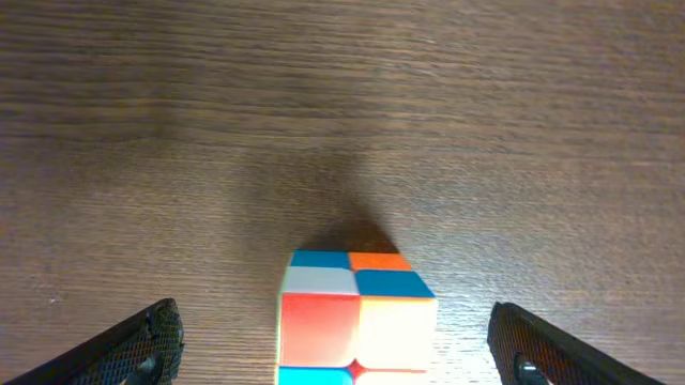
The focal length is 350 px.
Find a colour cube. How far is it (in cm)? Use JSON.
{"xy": [358, 311], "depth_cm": 10.8}
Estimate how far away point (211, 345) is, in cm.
15.9
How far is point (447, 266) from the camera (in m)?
0.162
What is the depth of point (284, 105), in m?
0.151
